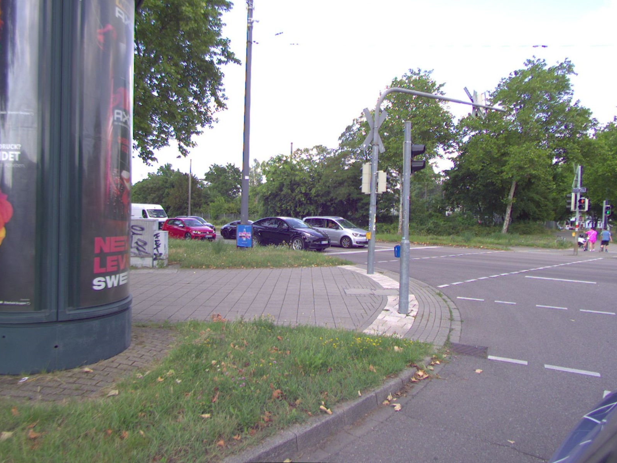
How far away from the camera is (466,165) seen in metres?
35.9

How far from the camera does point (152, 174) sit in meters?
76.9

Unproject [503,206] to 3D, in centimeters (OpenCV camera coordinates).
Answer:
(1983, -246, 4023)

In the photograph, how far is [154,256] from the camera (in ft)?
37.6

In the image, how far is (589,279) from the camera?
1094 cm

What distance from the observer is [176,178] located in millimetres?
71608

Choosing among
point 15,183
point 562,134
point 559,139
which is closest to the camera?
point 15,183

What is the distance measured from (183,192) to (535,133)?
54.4 meters

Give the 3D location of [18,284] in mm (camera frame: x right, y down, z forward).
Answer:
(-2763, 482, 3511)

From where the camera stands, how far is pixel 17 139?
3.45 metres

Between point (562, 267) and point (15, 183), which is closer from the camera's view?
point (15, 183)

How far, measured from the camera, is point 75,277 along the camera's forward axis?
3.70m

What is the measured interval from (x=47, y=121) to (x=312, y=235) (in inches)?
564

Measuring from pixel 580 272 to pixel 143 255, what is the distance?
13422 millimetres

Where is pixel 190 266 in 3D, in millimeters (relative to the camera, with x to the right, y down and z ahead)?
(-3570, 1031, 11429)

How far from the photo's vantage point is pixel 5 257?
138 inches

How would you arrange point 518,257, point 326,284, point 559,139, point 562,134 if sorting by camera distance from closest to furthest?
point 326,284
point 518,257
point 559,139
point 562,134

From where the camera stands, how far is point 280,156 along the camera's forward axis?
1733 inches

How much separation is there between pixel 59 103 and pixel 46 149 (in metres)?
0.44

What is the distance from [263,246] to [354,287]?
885cm

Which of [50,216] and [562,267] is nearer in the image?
[50,216]

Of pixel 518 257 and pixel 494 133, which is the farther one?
pixel 494 133

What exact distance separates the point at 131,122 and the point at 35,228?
158 centimetres
